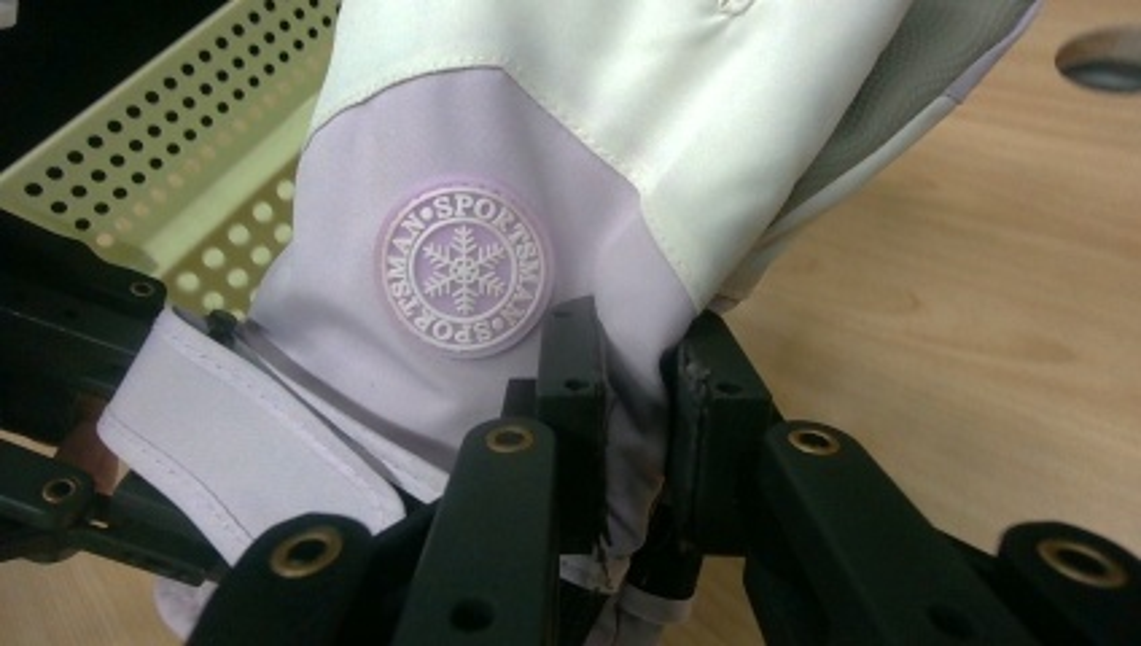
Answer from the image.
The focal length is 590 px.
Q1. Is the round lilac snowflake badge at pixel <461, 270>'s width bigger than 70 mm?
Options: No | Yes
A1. No

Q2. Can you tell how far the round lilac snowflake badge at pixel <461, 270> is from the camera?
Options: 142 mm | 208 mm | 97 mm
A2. 97 mm

